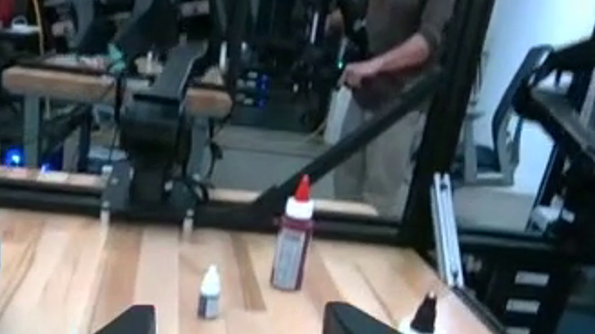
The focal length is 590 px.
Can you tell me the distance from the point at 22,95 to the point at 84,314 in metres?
1.705

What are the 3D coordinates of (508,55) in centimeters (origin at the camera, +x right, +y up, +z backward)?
(117.7, 62.2, -370.7)

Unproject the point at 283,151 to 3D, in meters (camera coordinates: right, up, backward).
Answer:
(-0.114, 0.103, -4.265)

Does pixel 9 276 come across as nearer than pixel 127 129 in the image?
Yes

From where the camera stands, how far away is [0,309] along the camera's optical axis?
47.9 cm

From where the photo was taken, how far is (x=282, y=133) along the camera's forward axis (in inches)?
170.45

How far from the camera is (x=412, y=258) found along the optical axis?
2.648 feet

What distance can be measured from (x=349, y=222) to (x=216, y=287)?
1.148 ft

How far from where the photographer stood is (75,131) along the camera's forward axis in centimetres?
294.8

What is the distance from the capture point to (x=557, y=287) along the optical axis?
903 millimetres

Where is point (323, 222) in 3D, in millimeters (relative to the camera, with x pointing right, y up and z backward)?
(34, -79, -840)

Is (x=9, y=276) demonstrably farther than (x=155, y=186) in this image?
No

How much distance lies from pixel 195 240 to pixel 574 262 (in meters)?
0.552

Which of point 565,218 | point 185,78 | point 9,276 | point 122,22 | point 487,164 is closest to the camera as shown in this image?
point 9,276

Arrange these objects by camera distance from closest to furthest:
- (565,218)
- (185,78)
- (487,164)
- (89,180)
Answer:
(185,78) < (89,180) < (565,218) < (487,164)

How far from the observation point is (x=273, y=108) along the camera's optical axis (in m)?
4.277

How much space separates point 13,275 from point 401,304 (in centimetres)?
41.5

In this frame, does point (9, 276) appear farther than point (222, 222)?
No

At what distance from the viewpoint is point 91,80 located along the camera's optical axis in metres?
1.999

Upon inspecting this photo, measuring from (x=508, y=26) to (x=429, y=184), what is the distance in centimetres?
315.6

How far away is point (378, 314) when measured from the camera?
2.045 ft

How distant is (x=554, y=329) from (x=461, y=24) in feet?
1.529

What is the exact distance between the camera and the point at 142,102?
0.719m
